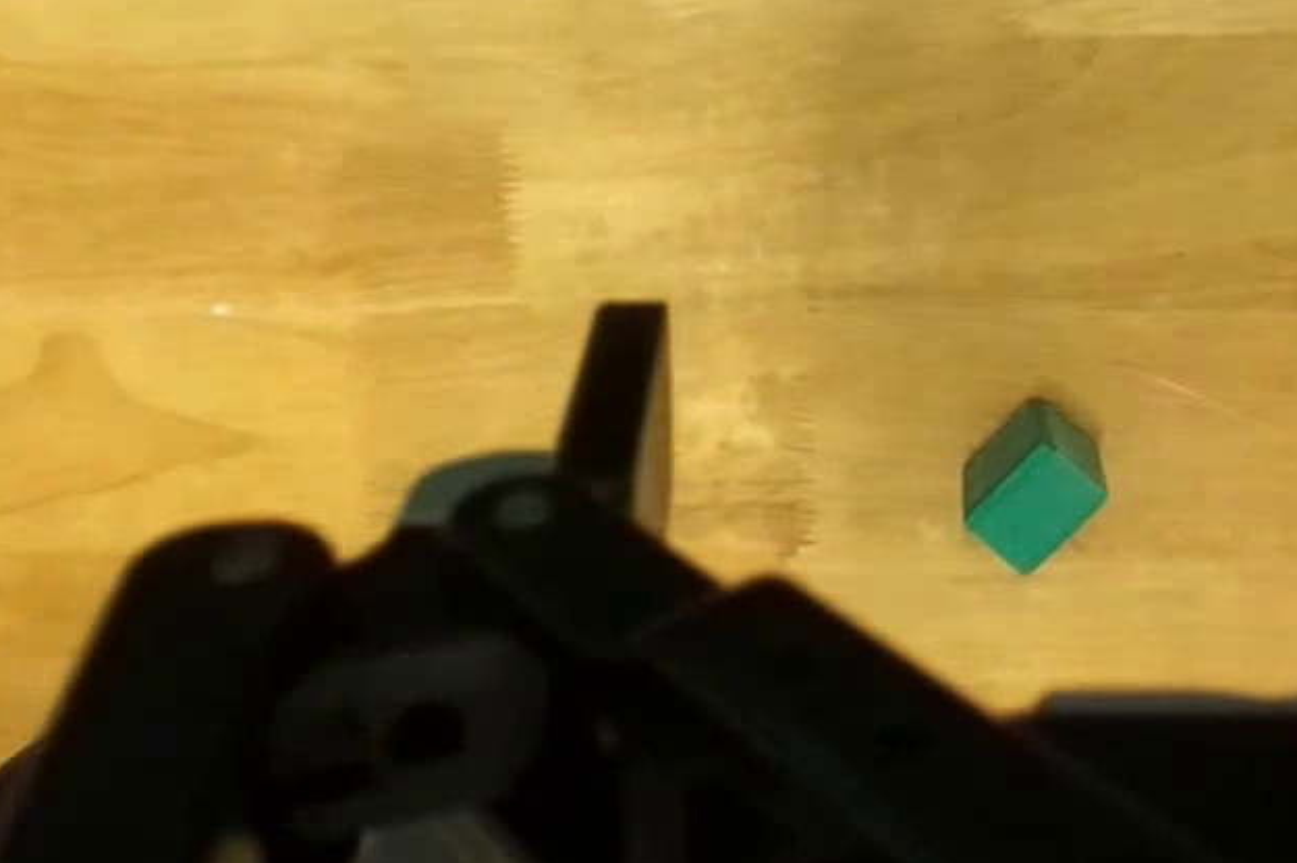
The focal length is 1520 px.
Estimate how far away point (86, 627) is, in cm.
47.7
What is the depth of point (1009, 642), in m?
0.451
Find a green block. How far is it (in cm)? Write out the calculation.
Location: (1034, 490)
Endpoints: (985, 440), (1076, 531)
Apparent size = √((1076 − 985)² + (531 − 440)²) = 129 px
Physical size ≈ 3.6 cm
Distance = focal length × physical size / apparent size = 1520 × 3.6 / 129 = 42.4 cm
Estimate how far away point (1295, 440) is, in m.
0.430
